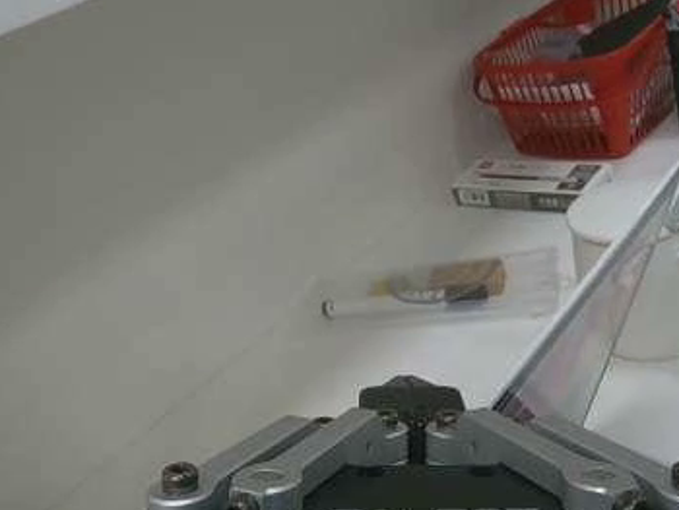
[request] What distance separates the point at (590, 128) from the point at (22, 445), in mm? Return JSON.
[reply] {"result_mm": 572}
[request] What distance separates the point at (113, 470) from the point at (507, 171), in mm? Return JSON.
[reply] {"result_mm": 451}
[request] What distance separates the point at (672, 284) from the point at (445, 239), in mm? Return JSON.
[reply] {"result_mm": 284}
[request] Say the depth of the point at (22, 445). (Unit: mm) Return JSON.
[reply] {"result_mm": 554}
[request] how far away is the point at (113, 470) from the camera in this shot
(Unit: mm) Return JSON.
[reply] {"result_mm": 590}
[request] Guess how far the point at (590, 128) is from the lens. (Unit: mm) Return JSON.
[reply] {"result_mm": 743}
[request] I want to know how far the point at (445, 239) is from the camera. (Unit: mm) Return JSON.
[reply] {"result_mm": 727}
[request] Next: the point at (507, 171) or the point at (125, 150), which is closer to the camera? Return JSON.
[reply] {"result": "point at (125, 150)"}
